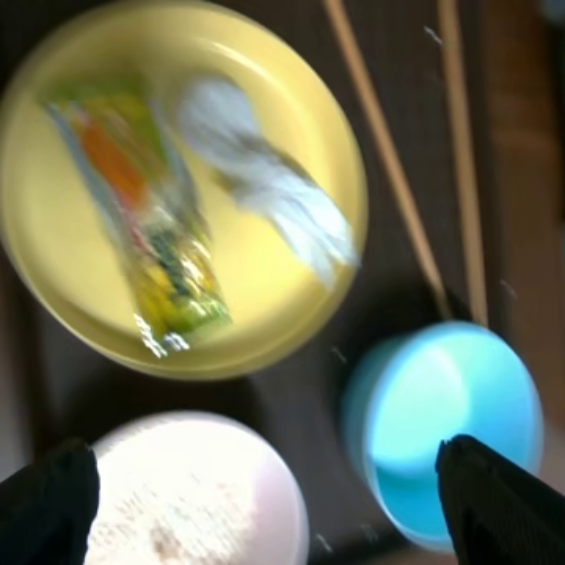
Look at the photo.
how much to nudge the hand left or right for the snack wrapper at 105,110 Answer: 0.076 meters left
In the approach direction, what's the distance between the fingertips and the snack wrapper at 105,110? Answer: 0.182 meters
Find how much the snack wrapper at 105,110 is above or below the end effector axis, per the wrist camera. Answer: 0.040 meters up
